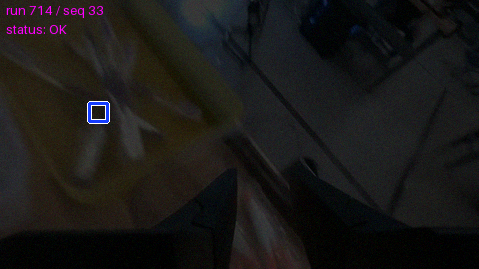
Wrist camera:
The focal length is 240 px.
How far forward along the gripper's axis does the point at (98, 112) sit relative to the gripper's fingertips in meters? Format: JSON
{"value_m": 0.154}
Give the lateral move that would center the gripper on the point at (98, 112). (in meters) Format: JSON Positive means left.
{"left_m": 0.167}
